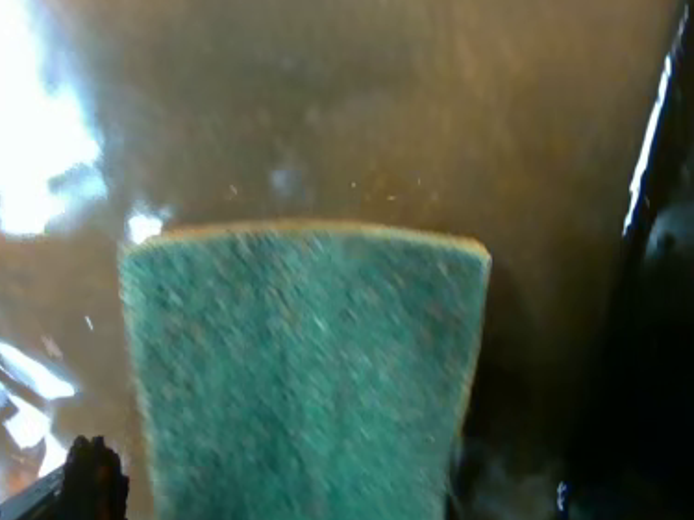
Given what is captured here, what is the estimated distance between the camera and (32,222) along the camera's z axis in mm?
108

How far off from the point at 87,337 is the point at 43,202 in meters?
0.025

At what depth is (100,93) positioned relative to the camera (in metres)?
0.107

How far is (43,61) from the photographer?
0.105 meters

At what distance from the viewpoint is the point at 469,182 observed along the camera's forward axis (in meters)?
0.112

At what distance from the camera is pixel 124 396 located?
4.38 inches

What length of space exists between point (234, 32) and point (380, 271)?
50 mm

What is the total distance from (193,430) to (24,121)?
0.061m

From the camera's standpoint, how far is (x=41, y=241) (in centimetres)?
10.8

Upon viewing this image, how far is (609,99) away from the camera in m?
0.112

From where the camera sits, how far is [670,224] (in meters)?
0.104

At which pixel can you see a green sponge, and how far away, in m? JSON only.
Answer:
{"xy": [297, 395], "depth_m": 0.103}

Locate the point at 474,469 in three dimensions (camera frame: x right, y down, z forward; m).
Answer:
(0.025, 0.041, 0.117)

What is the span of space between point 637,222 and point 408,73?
5.2 centimetres

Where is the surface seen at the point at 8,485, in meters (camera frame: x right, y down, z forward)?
(-0.063, 0.042, 0.111)
